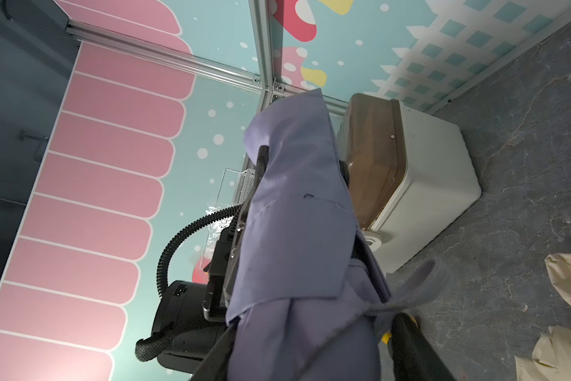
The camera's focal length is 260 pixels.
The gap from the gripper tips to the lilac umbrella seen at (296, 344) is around 2.2 centimetres.
